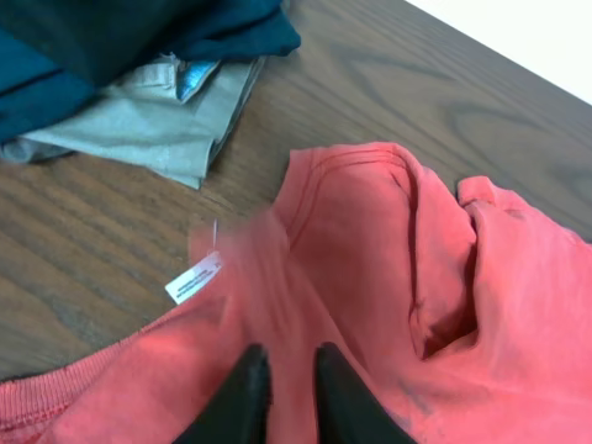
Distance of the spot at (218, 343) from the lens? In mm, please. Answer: 179 millimeters
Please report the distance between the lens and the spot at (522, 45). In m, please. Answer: 0.347 meters
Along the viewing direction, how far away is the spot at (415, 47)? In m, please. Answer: 0.323 meters
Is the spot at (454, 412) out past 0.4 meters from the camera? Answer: nope
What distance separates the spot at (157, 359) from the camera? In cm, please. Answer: 16.8 centimeters
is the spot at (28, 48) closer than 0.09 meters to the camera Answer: nope
